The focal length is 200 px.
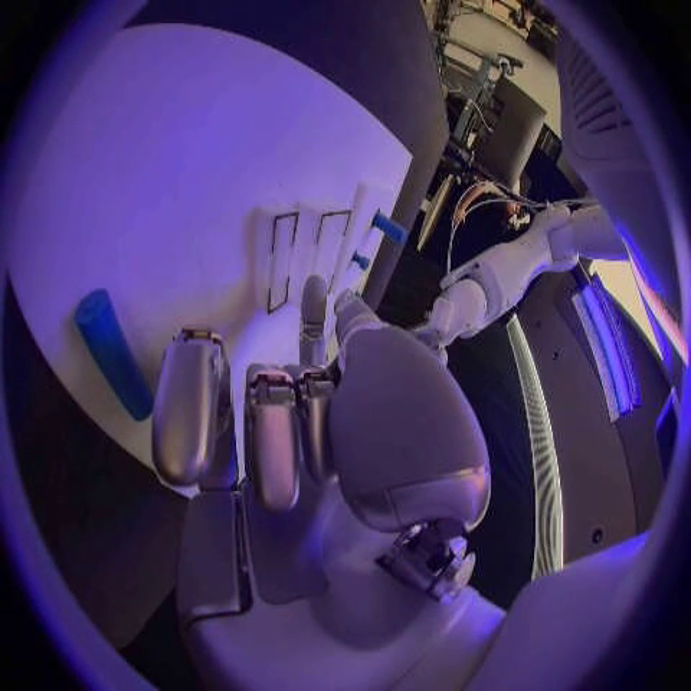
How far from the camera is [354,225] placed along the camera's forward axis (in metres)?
0.192

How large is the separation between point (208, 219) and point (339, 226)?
0.098m

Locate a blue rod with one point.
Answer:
(113,353)

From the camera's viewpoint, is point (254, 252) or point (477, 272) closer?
point (254, 252)

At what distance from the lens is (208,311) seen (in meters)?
0.094

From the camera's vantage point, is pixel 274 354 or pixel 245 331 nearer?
pixel 245 331

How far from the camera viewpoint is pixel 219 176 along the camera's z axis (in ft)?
0.206

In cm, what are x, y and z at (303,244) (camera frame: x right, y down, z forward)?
(-2.5, -5.4, 12.0)

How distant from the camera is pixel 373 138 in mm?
137

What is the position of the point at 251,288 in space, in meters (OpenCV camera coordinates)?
(-0.059, -0.030, 0.117)

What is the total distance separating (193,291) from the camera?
80 millimetres

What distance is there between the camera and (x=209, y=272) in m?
0.084

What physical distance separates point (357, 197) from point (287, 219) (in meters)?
0.106

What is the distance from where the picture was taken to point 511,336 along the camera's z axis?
6.787 feet

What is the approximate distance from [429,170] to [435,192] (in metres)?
1.153

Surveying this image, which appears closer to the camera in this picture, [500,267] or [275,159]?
[275,159]

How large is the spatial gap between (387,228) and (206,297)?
204 mm

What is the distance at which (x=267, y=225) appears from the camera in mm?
101
